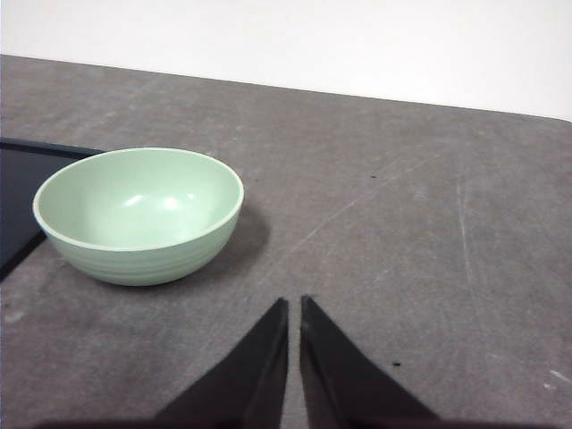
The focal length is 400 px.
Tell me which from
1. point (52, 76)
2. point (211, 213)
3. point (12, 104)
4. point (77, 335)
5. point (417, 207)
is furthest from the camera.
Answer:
point (52, 76)

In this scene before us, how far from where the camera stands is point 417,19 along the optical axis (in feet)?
2.049

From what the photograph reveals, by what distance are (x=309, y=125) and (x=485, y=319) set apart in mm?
361

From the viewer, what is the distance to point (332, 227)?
1.200 feet

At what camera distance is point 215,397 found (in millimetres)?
73

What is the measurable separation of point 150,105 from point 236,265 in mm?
355

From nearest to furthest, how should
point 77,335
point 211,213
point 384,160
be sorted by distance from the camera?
1. point 77,335
2. point 211,213
3. point 384,160

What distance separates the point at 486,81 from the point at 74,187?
0.633m

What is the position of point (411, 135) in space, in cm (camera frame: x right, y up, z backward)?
(16.6, 11.0, -57.1)

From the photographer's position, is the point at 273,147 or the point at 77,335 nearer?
the point at 77,335

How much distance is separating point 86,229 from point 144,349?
119mm

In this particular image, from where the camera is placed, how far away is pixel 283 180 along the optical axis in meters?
0.429

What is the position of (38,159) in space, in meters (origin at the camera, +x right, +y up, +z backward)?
(-0.257, 0.055, -0.411)

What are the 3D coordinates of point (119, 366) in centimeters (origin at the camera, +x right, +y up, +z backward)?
(-9.9, -8.7, -23.1)

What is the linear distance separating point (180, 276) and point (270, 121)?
13.27 inches

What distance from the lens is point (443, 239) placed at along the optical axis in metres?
0.365

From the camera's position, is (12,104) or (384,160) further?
(12,104)

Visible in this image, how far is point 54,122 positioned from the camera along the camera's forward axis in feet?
1.610

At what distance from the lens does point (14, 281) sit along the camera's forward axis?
0.276 metres

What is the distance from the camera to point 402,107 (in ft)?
2.212

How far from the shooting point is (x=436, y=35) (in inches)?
24.99

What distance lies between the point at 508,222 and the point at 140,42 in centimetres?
61.3

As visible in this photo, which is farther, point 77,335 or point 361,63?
point 361,63
